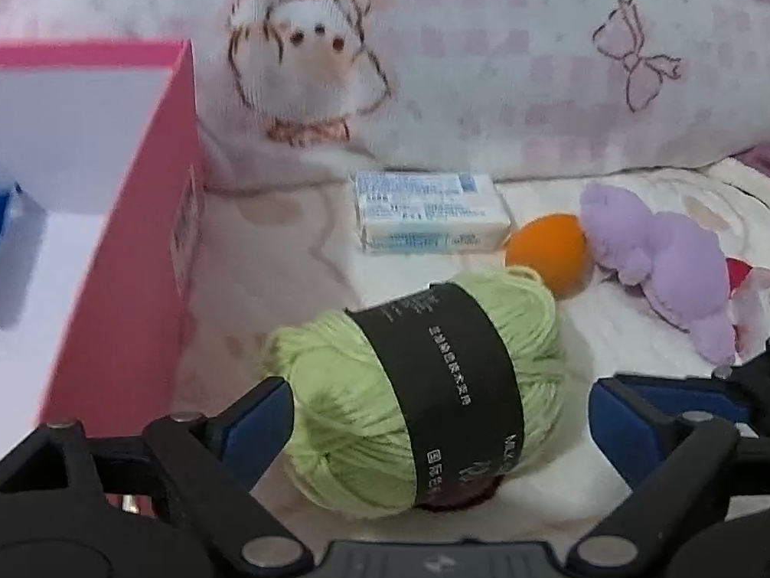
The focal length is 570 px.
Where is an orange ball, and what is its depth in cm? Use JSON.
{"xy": [550, 245], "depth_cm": 28.5}
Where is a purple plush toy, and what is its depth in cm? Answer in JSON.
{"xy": [669, 255], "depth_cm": 28.8}
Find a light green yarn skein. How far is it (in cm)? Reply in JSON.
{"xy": [346, 452], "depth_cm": 16.9}
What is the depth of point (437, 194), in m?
0.30
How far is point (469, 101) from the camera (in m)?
0.33
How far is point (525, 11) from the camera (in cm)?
31.6
